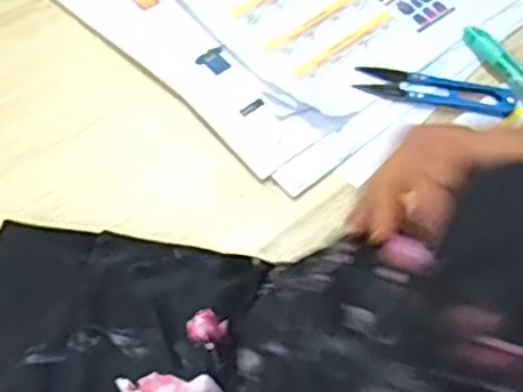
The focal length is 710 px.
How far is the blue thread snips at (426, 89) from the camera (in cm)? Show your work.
Edges: (356, 84), (516, 108)
Physical span ≈ 10.3 cm
Apparent span = √((516 − 356)² + (108 − 84)²) = 162 px
Depth = focal length × physical span ÷ apparent span = 710 × 10.3 ÷ 162 = 45.1 cm
